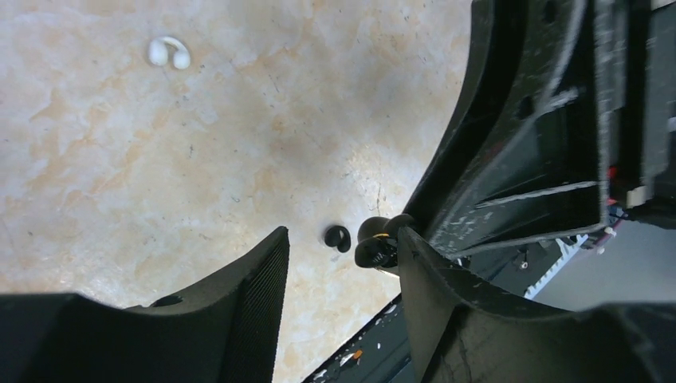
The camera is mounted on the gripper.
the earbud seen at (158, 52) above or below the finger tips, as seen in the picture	above
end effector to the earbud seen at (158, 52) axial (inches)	6.1
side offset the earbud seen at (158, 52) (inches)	left 5.3
